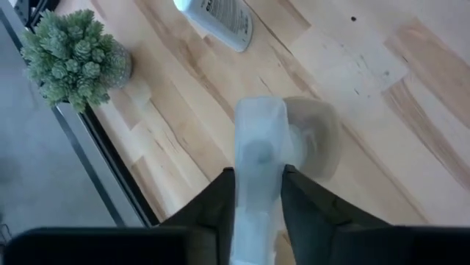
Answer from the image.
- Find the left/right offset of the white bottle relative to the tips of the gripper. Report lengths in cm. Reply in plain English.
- 2.8 cm left.
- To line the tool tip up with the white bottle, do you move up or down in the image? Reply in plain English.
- It's up.
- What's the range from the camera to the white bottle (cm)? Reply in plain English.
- It's 28.1 cm away.
